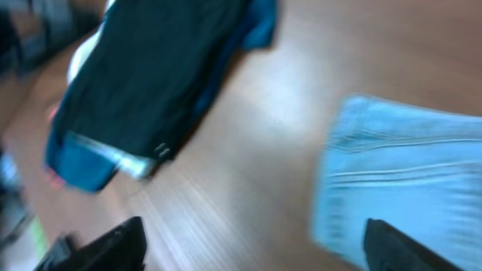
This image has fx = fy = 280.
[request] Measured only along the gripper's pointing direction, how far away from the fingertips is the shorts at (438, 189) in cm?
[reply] 14.1cm
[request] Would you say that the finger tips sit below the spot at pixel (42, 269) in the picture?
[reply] No
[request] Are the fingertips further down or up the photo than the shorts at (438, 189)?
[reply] Down
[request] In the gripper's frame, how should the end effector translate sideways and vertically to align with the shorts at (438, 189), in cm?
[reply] Right by 16.3cm, then down by 8.8cm
